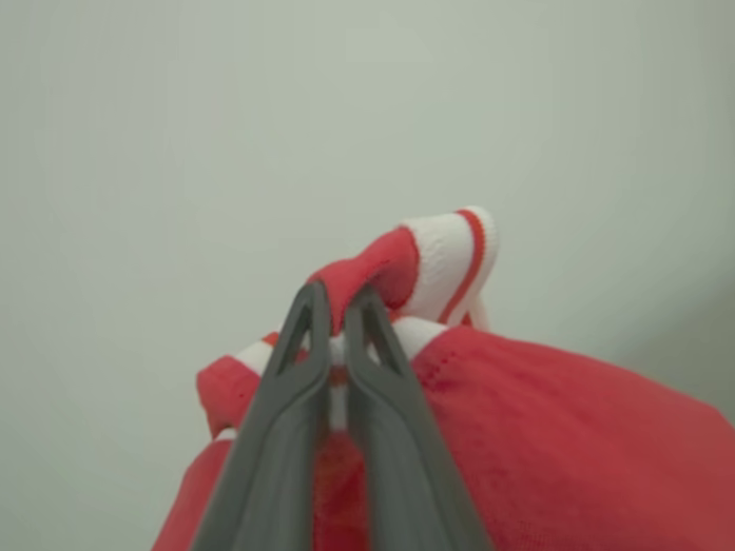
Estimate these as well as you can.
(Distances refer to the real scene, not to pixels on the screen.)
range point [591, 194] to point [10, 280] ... 801 mm
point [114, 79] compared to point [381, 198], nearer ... point [114, 79]
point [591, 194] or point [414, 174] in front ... point [414, 174]
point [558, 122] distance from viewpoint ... 788 mm
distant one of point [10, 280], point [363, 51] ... point [363, 51]
